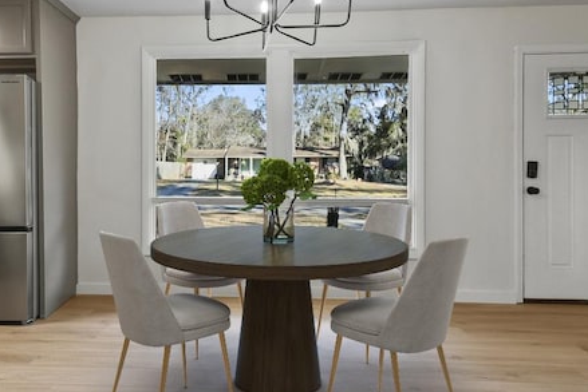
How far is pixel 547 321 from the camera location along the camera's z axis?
380 centimetres

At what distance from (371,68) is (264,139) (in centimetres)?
106

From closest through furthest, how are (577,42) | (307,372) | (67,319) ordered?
(307,372) < (67,319) < (577,42)

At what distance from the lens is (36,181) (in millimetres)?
3437

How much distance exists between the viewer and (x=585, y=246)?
4.23m

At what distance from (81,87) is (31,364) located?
2.29 metres

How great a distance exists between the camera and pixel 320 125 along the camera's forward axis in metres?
4.28

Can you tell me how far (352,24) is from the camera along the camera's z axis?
4134 mm

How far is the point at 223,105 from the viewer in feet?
14.0

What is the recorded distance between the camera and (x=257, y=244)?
2.47m

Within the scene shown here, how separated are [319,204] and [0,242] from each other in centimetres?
244

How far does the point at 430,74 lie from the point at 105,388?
326cm

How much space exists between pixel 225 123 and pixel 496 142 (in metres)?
2.18

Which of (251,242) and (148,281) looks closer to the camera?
(148,281)

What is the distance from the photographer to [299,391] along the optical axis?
2449mm

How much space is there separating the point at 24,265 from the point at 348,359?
223 centimetres

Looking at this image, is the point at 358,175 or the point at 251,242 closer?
the point at 251,242

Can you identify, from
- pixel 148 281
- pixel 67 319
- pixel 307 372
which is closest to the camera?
pixel 148 281

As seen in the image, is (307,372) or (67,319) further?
(67,319)

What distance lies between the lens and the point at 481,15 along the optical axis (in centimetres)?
413

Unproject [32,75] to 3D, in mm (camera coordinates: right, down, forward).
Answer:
(-2078, -959, 3805)

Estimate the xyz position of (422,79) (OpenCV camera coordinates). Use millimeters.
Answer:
(1014, -934, 4135)

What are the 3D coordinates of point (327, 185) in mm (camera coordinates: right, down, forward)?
(272, -94, 4318)
